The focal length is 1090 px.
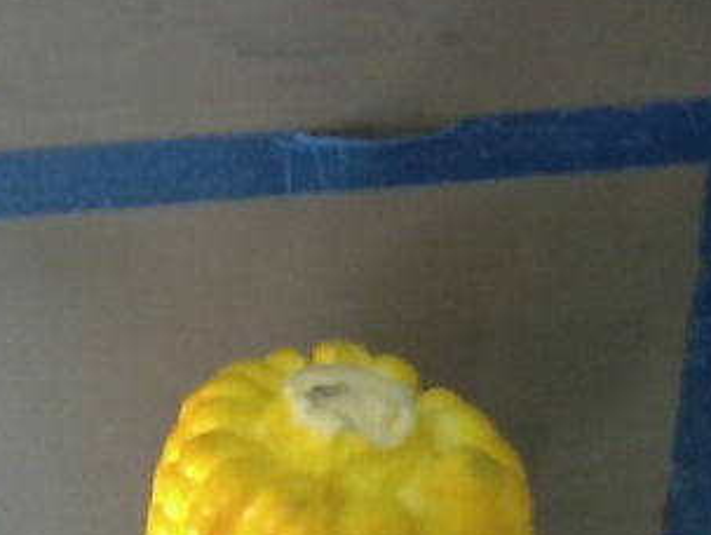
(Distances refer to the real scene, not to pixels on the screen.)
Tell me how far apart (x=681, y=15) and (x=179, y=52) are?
2.70 inches

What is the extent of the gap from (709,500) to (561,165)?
6.8cm

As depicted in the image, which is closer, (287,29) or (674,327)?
(287,29)

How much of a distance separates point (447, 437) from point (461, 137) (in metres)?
0.046

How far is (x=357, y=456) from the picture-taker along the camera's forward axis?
12.6 cm

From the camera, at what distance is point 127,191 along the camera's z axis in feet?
0.497

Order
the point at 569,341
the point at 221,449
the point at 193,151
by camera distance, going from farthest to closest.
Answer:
the point at 569,341, the point at 193,151, the point at 221,449

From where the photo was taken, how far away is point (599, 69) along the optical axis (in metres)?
0.155

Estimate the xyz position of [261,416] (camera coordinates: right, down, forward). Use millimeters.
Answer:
(-12, 18, 133)

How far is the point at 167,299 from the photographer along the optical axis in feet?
0.522

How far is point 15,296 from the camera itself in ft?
0.510

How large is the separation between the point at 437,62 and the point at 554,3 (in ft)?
0.056

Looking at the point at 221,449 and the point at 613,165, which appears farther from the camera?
the point at 613,165

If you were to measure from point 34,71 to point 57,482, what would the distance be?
0.218 feet

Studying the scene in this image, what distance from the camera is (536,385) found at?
0.175 m

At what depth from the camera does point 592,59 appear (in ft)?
0.506

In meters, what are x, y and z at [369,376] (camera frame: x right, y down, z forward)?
(0.002, 0.014, 0.136)

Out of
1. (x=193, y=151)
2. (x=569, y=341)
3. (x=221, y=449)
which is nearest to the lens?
(x=221, y=449)

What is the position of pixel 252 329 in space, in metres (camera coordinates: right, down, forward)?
(-0.016, 0.009, 0.163)

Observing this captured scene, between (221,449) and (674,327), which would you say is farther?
(674,327)

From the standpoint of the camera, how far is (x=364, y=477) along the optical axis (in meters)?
0.125

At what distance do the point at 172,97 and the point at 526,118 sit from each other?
50mm

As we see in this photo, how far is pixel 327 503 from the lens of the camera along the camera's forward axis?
123 mm
